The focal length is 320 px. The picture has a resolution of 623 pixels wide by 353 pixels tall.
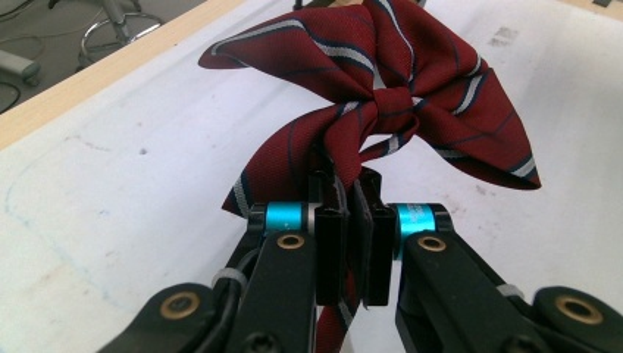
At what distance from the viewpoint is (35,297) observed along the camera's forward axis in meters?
0.201

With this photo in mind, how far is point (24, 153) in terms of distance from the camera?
0.856ft

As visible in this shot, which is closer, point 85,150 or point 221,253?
point 221,253

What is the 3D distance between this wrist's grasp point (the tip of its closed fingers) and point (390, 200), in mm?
149

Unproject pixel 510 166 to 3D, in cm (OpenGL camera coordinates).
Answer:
(6.1, 0.2, -9.6)

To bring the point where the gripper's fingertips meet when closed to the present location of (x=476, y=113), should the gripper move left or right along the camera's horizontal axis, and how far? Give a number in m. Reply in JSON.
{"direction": "right", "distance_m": 0.041}

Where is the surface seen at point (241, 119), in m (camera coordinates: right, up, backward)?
(-0.063, 0.051, -0.293)

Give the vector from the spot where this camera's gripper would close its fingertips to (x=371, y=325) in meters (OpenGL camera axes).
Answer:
(0.028, -0.089, -0.088)

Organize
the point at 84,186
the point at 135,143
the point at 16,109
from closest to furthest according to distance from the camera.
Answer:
the point at 84,186
the point at 135,143
the point at 16,109

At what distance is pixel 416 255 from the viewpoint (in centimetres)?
6.7

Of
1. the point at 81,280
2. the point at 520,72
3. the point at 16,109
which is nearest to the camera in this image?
the point at 81,280

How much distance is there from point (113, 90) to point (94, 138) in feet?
0.198

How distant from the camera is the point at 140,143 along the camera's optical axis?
10.73 inches

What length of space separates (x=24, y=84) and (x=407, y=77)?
1.583m

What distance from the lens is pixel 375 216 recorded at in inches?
3.11

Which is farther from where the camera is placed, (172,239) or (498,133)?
(172,239)

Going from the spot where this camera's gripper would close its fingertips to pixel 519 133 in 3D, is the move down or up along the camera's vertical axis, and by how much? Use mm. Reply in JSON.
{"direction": "up", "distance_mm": 20}

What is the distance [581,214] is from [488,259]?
97 millimetres

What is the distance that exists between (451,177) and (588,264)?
11.1 centimetres

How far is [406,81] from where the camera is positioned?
0.102 meters

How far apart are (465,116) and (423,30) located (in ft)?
0.110

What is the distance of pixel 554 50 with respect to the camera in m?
0.376

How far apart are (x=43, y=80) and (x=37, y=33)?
0.333 metres

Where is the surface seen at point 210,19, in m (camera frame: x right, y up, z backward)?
(-0.126, 0.197, -0.402)

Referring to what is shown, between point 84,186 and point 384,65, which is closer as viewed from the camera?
point 384,65

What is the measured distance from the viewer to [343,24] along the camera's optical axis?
0.100m

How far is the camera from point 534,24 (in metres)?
0.407
